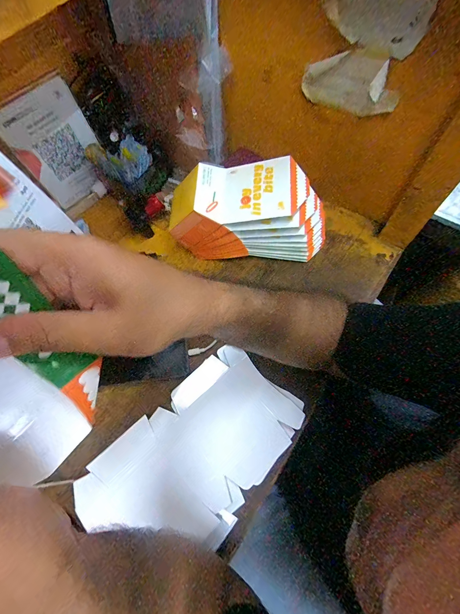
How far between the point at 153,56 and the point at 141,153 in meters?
0.15

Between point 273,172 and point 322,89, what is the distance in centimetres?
15.2

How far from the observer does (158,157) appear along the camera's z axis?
0.57 metres

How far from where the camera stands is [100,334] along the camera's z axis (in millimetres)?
170

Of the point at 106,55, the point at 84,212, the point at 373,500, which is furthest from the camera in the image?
the point at 84,212

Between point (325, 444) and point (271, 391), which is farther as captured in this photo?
point (325, 444)

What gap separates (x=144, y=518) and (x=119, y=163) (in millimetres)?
579

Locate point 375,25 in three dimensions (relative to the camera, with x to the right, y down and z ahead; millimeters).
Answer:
(172, -332, 331)

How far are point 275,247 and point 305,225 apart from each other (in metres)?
0.07

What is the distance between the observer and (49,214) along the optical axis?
312mm

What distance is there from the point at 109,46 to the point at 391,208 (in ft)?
1.88

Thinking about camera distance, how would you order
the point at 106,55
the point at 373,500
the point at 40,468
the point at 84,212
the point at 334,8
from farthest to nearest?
the point at 84,212, the point at 106,55, the point at 373,500, the point at 334,8, the point at 40,468

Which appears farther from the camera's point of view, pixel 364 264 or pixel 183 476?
pixel 364 264

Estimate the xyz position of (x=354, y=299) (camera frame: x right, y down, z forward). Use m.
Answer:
(0.225, -0.014, 0.504)

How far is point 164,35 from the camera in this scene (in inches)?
17.09

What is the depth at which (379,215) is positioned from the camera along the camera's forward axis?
1.670 feet

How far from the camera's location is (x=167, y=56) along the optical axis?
0.45 metres

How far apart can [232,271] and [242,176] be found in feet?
0.56

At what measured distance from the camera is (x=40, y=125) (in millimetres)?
499

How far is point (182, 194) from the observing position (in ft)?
1.60

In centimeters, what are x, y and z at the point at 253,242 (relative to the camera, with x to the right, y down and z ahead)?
(4.1, -11.1, 48.5)

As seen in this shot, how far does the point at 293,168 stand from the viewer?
434 mm

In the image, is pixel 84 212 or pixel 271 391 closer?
pixel 271 391
